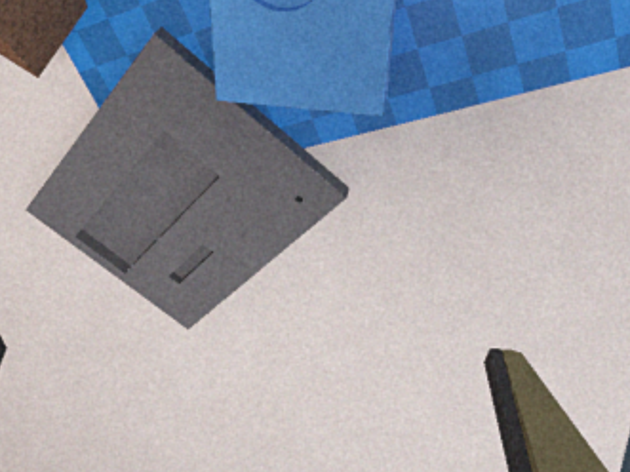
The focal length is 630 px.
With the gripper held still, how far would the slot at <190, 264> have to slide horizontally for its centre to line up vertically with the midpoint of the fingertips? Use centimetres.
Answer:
Around 19 cm.
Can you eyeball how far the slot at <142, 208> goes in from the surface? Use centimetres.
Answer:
Around 1 cm.
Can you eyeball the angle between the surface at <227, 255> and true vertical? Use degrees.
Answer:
Around 90 deg.
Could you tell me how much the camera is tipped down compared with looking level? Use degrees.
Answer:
Around 52 deg.
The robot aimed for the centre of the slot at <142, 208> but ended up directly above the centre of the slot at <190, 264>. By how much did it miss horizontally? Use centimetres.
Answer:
Around 5 cm.
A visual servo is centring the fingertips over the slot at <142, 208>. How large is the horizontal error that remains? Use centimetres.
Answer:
Around 18 cm.
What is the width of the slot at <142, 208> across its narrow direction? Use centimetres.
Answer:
Around 4 cm.
